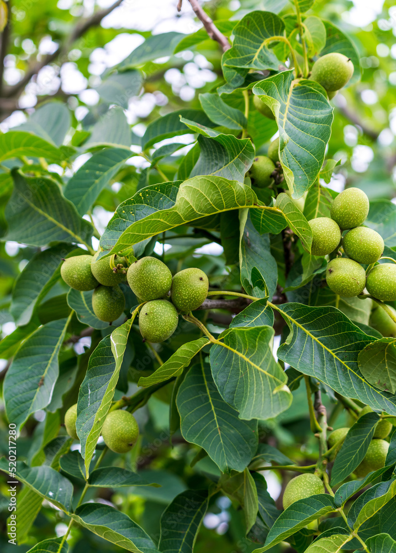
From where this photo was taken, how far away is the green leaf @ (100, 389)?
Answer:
Around 613 mm
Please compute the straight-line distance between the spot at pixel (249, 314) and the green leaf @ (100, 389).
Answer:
Around 158 mm
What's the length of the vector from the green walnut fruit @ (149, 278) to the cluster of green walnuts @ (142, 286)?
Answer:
Around 10 mm
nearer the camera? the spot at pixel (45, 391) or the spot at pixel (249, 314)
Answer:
The spot at pixel (249, 314)
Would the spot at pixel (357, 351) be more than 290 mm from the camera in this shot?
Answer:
Yes
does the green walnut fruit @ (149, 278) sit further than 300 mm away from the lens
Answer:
Yes
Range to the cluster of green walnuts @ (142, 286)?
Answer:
Around 612 mm
